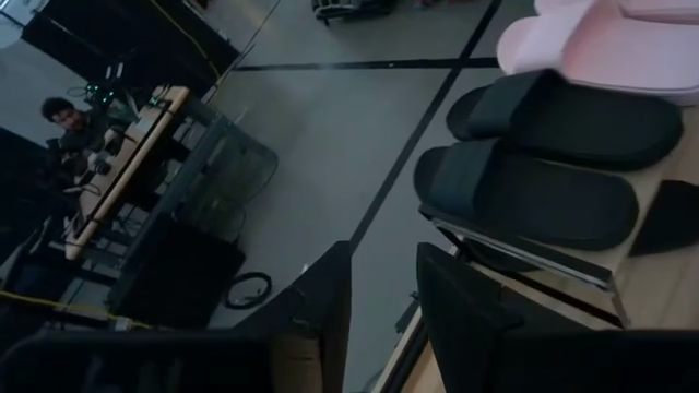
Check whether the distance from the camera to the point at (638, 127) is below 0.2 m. no
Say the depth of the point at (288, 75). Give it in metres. 3.479 m
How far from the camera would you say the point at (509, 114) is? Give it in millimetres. 377 mm
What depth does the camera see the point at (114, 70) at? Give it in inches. 95.4 in
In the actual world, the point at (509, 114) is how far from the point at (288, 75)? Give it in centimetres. 339.6 cm
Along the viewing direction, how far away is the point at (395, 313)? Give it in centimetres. 156.6 cm
